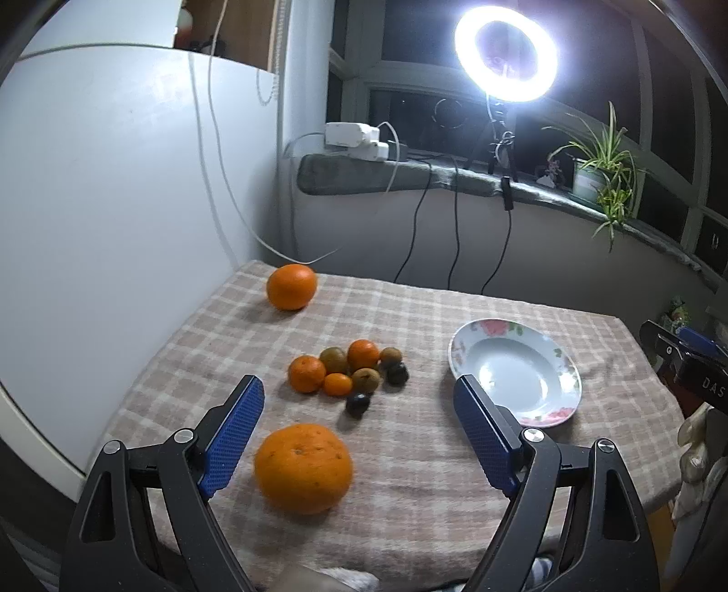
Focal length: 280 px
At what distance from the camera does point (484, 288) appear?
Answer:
Somewhere near 597 millimeters.
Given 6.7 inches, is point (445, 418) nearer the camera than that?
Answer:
nope
